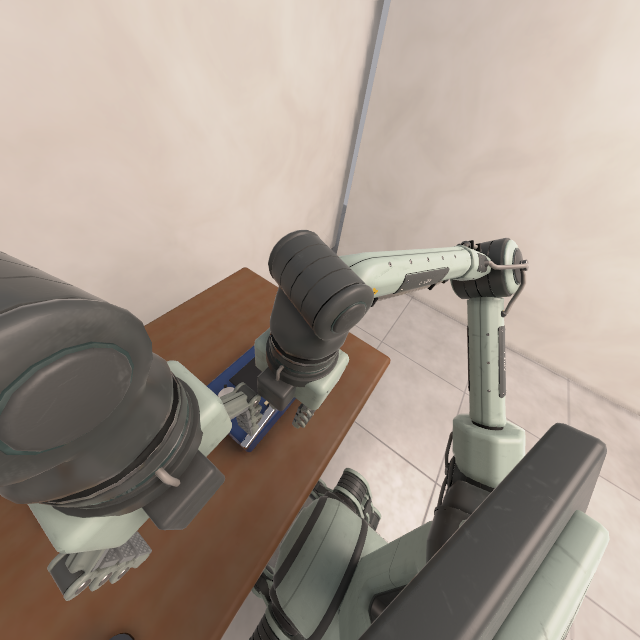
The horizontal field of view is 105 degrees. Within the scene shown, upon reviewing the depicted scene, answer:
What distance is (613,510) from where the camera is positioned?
1.22 meters

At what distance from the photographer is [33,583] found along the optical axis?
0.36 meters

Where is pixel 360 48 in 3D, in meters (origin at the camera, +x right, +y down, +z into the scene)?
(0.221, -1.484, 1.330)

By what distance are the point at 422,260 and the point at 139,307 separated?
48.13 inches

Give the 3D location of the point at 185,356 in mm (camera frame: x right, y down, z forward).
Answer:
(-342, 93, 618)

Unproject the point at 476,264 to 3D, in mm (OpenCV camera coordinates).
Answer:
(196, -70, 305)

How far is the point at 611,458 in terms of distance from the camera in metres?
1.40

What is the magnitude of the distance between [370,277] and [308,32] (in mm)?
1480

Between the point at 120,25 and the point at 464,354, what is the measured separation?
2159 mm

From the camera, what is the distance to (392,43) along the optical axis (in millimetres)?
1273

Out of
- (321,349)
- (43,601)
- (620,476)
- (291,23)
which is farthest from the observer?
(620,476)

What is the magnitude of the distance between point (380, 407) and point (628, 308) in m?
1.46

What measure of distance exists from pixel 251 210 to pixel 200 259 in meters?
0.38

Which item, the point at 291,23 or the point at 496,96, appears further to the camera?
the point at 496,96

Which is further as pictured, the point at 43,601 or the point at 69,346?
the point at 43,601

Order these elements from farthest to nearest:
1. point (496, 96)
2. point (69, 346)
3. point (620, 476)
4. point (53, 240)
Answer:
1. point (620, 476)
2. point (496, 96)
3. point (53, 240)
4. point (69, 346)

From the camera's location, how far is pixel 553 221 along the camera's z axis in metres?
1.31

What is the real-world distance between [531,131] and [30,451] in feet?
5.95

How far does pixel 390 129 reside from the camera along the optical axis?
1494mm

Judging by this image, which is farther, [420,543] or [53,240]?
[53,240]

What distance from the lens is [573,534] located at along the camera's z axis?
0.549ft

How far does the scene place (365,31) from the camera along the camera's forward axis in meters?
1.30

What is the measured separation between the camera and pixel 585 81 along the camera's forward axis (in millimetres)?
1007
